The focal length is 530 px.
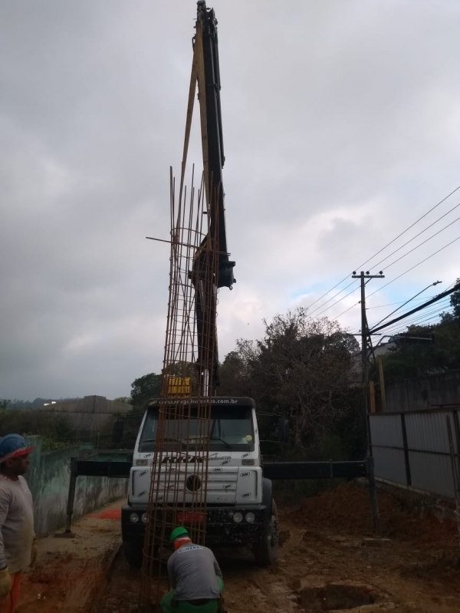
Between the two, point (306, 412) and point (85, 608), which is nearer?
point (85, 608)

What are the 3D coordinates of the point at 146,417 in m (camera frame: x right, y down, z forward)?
(-1.30, 1.72, 8.21)

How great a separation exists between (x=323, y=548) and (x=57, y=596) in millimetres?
5104

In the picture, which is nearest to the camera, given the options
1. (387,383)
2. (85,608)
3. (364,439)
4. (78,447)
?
(85,608)

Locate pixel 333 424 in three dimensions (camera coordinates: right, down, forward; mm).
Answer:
(4558, 5180, 23219)

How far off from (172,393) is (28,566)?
290 cm

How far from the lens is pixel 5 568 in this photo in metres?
3.63

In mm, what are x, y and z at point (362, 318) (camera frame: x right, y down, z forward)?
(6209, 576, 24844)

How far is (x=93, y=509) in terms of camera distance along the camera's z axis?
15.2 m

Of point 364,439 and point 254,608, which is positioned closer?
point 254,608

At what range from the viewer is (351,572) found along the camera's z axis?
7.50 metres

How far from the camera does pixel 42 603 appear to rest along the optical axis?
611cm

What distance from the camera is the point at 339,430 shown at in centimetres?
2348

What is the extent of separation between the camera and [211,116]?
8938 mm

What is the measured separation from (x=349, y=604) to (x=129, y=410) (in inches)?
1200

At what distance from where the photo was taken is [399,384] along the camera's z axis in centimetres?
2500

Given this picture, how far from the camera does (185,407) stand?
6.84 meters

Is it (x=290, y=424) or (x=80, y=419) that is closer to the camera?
(x=290, y=424)

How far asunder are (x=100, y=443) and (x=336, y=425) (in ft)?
37.3

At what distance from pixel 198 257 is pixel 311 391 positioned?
16497 mm

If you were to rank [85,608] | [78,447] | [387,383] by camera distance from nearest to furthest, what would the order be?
1. [85,608]
2. [78,447]
3. [387,383]

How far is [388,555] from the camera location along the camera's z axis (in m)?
8.82

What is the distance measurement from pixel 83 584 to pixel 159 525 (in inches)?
67.0
